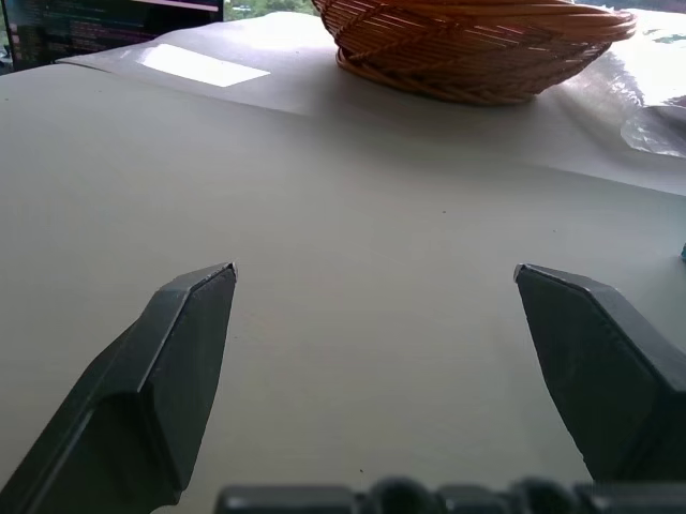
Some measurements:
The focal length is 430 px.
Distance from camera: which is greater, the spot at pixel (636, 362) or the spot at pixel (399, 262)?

the spot at pixel (399, 262)

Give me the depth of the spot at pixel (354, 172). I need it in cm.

approximately 20.3cm

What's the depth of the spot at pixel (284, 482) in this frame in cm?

approximately 8.5cm

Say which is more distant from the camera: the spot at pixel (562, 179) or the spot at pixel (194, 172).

the spot at pixel (562, 179)

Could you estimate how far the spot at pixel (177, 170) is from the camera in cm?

approximately 18.7cm

